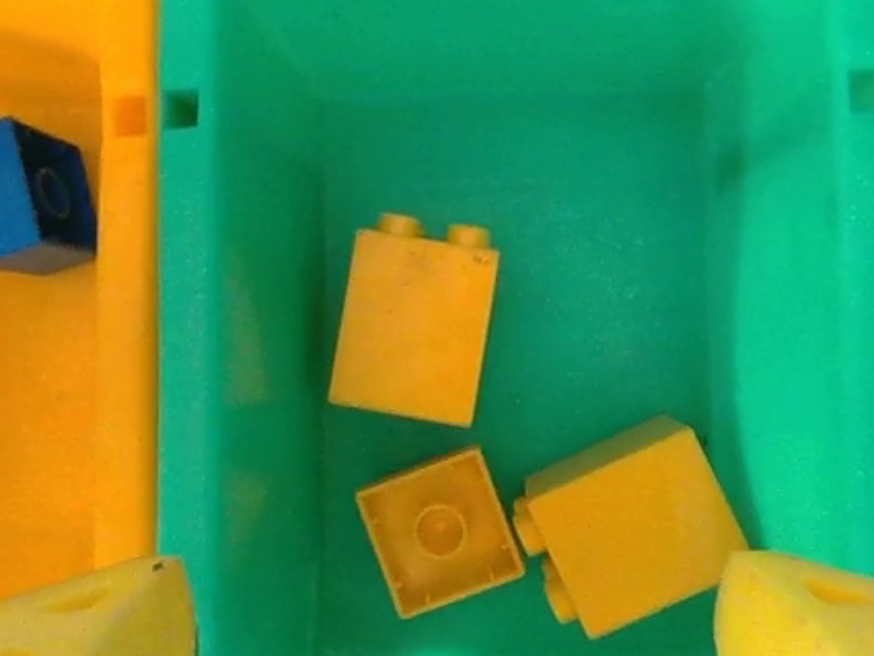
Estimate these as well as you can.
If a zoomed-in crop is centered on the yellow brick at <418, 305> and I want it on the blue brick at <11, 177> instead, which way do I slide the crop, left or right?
left
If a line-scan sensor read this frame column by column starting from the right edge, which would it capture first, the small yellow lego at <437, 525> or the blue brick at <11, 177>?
the small yellow lego
